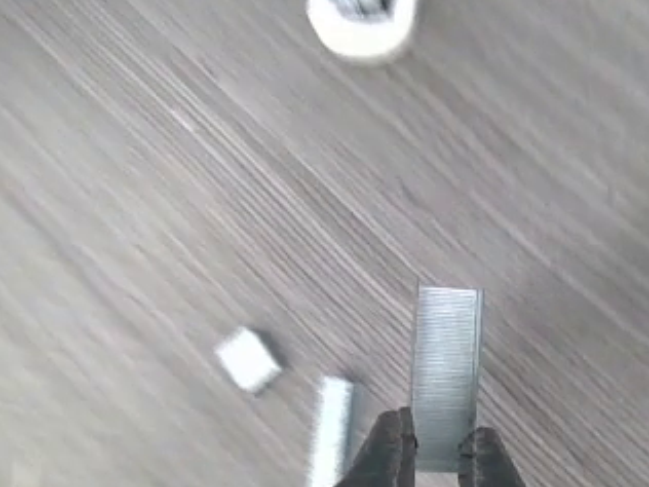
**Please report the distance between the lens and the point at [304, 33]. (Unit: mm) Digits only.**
254

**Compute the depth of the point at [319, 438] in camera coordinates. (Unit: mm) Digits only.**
221

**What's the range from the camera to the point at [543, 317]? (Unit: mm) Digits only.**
210

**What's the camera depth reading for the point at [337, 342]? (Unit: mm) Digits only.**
228

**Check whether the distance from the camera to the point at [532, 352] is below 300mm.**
Yes

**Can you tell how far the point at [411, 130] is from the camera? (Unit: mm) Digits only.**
235

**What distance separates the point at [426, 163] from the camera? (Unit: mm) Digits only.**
231

